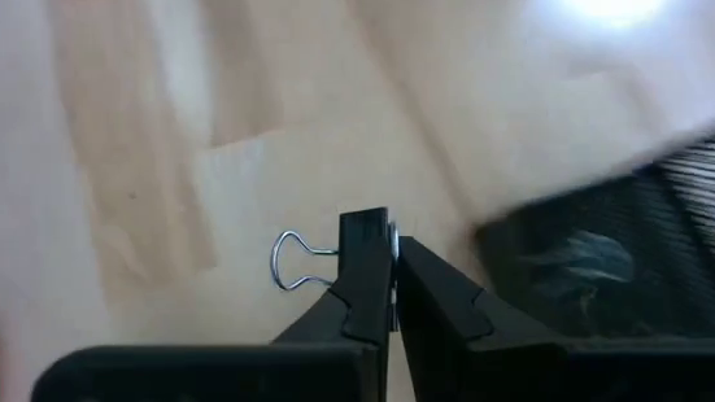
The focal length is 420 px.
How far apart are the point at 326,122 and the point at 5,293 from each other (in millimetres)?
140

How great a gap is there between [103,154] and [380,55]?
0.428ft

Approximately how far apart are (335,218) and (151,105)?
0.09 m

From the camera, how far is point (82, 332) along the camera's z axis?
0.16 m

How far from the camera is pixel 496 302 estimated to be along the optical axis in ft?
0.23

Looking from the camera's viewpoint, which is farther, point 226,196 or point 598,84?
point 598,84

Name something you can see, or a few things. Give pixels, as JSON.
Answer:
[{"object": "binder clip", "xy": [362, 231]}]

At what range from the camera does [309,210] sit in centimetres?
17.9

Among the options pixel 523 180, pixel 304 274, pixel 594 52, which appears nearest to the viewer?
pixel 304 274

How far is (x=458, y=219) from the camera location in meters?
0.19

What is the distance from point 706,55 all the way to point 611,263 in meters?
0.14

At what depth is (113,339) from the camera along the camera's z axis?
0.16 m

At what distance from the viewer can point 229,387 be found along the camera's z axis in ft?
0.11

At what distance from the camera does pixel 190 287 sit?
6.53 inches

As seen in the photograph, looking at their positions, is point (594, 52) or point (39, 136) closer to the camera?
point (39, 136)

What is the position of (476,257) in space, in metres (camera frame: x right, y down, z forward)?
(0.051, 0.024, 0.182)

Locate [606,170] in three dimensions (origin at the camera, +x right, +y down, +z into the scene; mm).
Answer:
(119, -15, 200)

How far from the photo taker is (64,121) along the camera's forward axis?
17.6 cm
